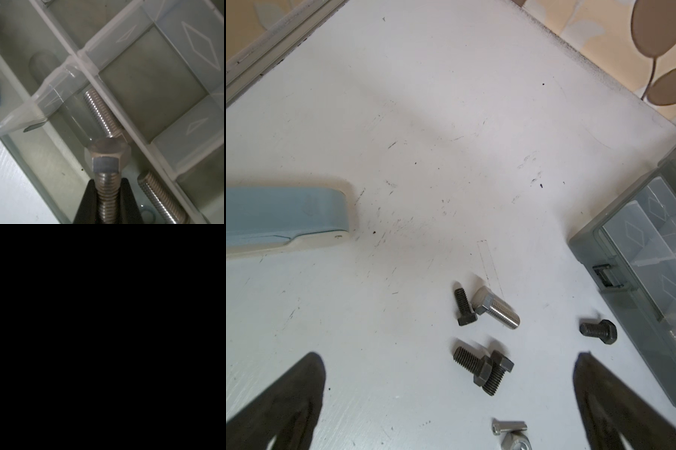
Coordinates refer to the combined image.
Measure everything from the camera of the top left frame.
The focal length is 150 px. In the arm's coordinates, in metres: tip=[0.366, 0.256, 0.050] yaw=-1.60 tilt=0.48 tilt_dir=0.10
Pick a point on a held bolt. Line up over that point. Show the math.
Held bolt: at (108, 157)
Going straight down, the gripper lands at: (107, 187)
Error right in the picture ≈ 0.001 m
Error up in the picture ≈ 0.024 m
Picture right, in the arm's axes = (cos(yaw), sin(yaw)) = (cos(-1.60), sin(-1.60)) = (-0.029, -1.000)
Picture up, in the arm's axes = (-sin(yaw), cos(yaw)) = (1.000, -0.029)
Move = error right * picture right + error up * picture up = 0.001 * (-0.029, -1.000) + 0.024 * (1.000, -0.029) = (0.024, -0.002) m
Goal = tip + move = (0.366, 0.256) + (0.024, -0.002) = (0.390, 0.254) m
Distance to move = sqrt(0.024^2 + (-0.002)^2) = 0.024 m
Lined up before moving (within 0.02 m)? 0.024 >= 0.02, so no
